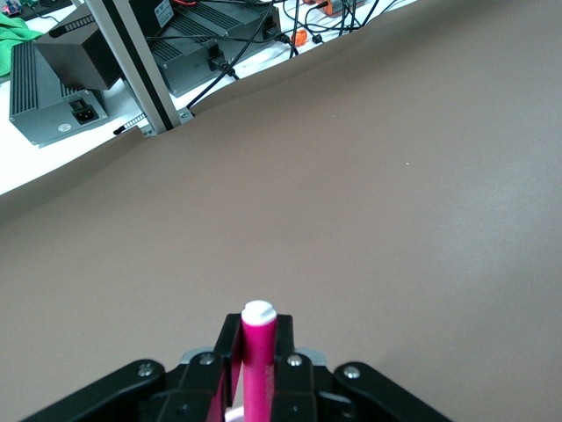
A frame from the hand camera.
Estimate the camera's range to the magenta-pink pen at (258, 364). 14.5 centimetres
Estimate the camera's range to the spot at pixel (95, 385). 10.3 centimetres
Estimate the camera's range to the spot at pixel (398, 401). 9.6 centimetres
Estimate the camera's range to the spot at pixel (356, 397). 10.0 centimetres
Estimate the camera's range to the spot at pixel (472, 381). 27.7 centimetres
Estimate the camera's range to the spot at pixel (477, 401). 26.8 centimetres
